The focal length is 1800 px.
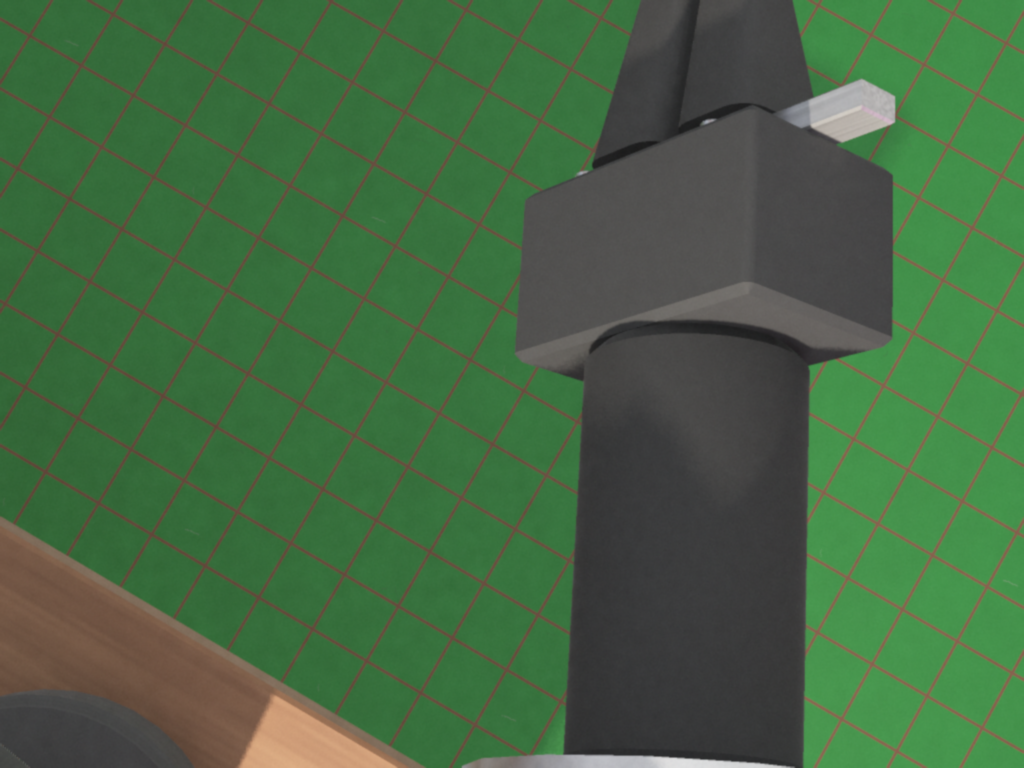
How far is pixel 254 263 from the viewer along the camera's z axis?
160.3 cm

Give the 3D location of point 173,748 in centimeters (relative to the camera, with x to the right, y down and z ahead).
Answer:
(-12.3, 13.2, 65.3)

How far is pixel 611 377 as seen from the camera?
324 mm

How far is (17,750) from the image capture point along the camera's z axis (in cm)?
63.2

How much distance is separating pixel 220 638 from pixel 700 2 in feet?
4.217

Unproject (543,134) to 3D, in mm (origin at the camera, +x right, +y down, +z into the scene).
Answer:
(28, -223, 1616)

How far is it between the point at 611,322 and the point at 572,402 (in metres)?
1.263

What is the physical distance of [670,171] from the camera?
12.87 inches

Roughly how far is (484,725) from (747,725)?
50.66 inches

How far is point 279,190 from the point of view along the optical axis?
1610 mm

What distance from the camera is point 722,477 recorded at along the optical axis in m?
0.311

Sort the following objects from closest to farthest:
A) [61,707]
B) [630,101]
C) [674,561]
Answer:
[674,561] < [630,101] < [61,707]

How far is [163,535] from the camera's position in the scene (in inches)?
62.15

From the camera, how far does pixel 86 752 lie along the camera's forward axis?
2.074 feet

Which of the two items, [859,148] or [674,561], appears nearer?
[674,561]

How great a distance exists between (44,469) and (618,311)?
4.363 ft

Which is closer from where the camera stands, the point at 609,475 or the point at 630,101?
the point at 609,475

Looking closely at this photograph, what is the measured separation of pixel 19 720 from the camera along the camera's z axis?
24.93 inches

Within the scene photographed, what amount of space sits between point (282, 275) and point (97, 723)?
3.263 ft

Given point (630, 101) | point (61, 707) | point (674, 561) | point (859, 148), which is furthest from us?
point (859, 148)

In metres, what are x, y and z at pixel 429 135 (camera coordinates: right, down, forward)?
(-0.074, -0.222, 1.616)

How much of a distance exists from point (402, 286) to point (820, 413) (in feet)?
1.267

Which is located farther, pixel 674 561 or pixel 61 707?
pixel 61 707
